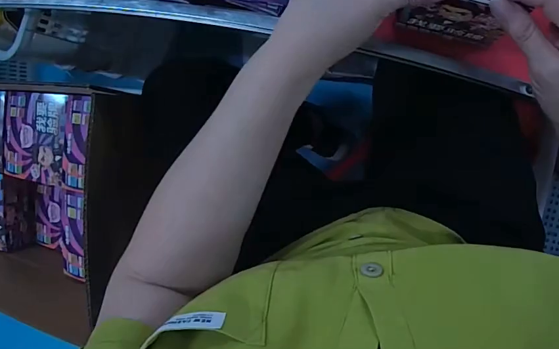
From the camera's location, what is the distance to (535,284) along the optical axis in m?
0.18

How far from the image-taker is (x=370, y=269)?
22.0 cm

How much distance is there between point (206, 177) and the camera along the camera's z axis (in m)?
0.27

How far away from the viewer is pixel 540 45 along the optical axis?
0.20m

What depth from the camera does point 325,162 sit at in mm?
884

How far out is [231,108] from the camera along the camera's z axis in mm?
262

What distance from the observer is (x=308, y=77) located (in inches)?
9.57

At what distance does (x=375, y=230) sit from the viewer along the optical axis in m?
0.31
